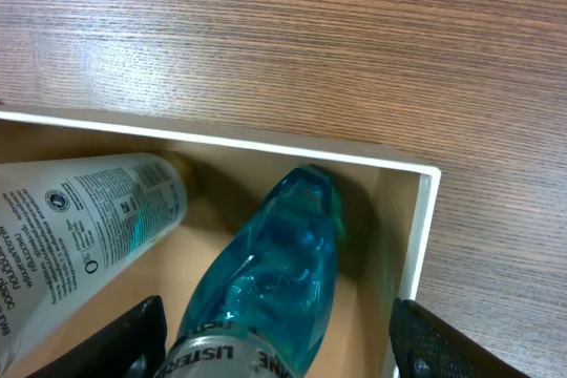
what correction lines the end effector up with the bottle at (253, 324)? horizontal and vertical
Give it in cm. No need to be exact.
1 left / 0 down
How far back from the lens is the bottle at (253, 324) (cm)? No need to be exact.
9
